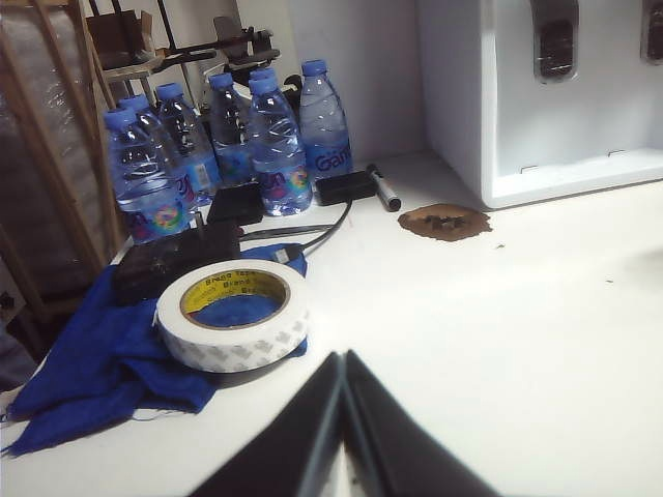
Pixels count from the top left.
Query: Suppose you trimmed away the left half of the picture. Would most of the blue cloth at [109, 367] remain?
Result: no
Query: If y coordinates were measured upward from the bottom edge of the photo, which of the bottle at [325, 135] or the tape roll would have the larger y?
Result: the bottle
